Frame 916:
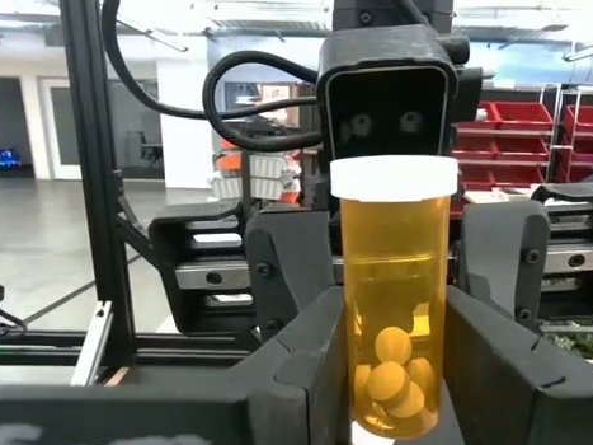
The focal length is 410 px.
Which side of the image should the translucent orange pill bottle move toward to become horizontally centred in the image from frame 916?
left
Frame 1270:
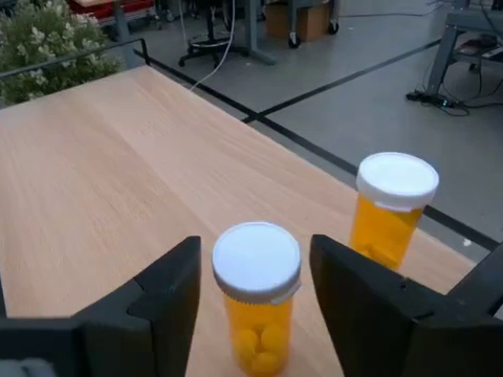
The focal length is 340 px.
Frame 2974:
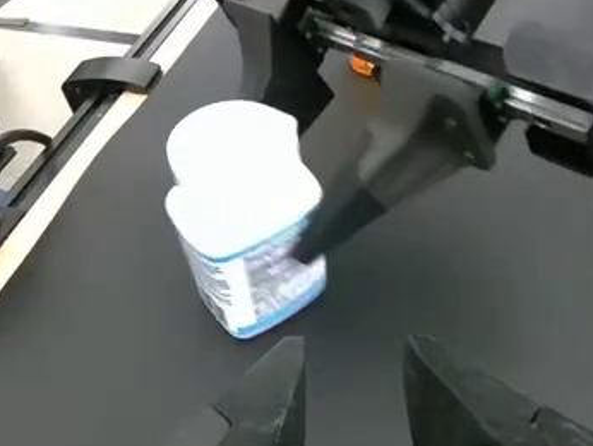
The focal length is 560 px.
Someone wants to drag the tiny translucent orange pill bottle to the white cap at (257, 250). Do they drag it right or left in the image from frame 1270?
left
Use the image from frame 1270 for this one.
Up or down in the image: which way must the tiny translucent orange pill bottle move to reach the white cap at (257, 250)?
down
